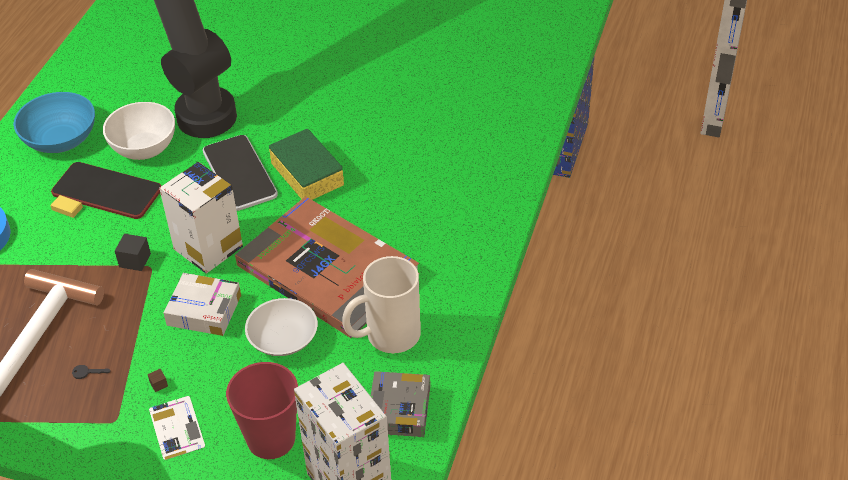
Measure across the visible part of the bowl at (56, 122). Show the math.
Real size: about 11.9 cm
Edges: (14, 122), (93, 122)
Size in the image = 93 - 14 = 79 px
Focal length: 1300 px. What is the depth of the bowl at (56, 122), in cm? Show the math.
Depth = focal length * real size / size in the image = 1300 * 11.9 / 79 = 195.8 cm
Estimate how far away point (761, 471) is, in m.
2.70
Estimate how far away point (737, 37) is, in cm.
315.6
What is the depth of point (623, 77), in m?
3.57
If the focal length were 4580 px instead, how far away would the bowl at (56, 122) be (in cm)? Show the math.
Depth = focal length * real size / size in the image = 4580 * 11.9 / 79 = 689.9 cm
